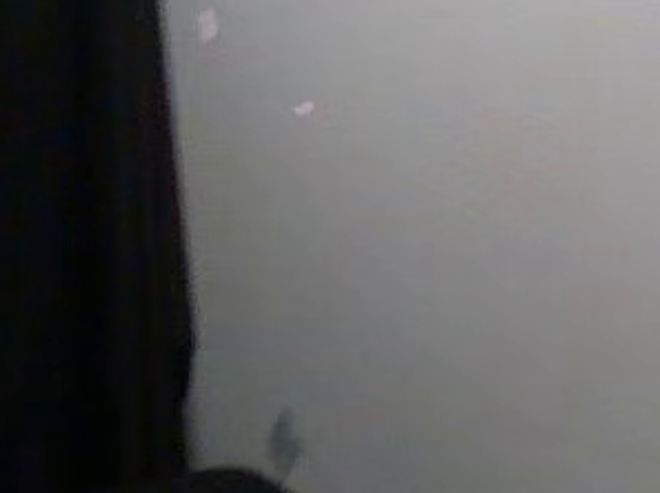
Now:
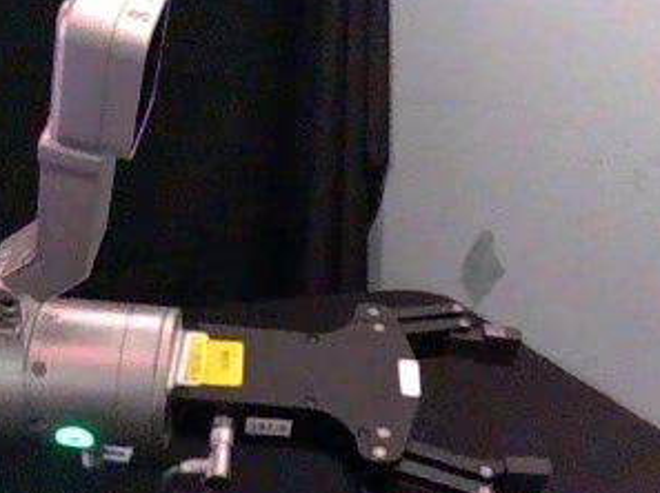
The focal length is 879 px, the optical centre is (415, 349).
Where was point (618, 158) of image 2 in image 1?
[386, 354]
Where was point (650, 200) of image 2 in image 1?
[415, 393]
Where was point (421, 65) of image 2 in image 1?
[214, 256]
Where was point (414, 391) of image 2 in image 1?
out of view
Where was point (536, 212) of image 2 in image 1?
[325, 397]
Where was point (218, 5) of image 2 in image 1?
[13, 211]
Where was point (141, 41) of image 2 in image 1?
out of view
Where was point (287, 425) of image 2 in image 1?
out of view
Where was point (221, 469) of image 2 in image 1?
out of view
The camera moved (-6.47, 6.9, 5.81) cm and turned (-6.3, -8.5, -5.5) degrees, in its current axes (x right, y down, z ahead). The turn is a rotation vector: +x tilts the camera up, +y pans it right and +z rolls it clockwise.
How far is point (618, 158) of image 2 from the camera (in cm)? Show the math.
In image 1: (386, 354)
Lens distortion: small
Without the rotation = (386, 354) rotated by (6.3, 8.5, 5.5) degrees = (521, 260)
Shift in y = 260 - 158 = 102 px
Pixels from centre = 260 - 349 = -89 px
Depth = (focal length · move down - pixels from centre · move ahead) / shift = (879 · 6.9 - (-89) · 5.81) / 102 = (6065.1 - (-517.09)) / 102 = 6582.19 / 102 = 64.5 cm
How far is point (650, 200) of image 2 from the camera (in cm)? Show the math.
In image 1: (415, 393)
Lens distortion: small
Without the rotation = (415, 393) rotated by (6.3, 8.5, 5.5) degrees = (547, 302)
Shift in x = 547 - 650 = -103 px
Pixels from centre = 547 - 415 = 132 px
Depth = (focal length · move right - pixels from centre · move ahead) / shift = (879 · (-6.47) - 132 · 5.81) / (-103) = (-5687.13 - 766.92) / (-103) = -6454.05 / (-103) = 62.7 cm
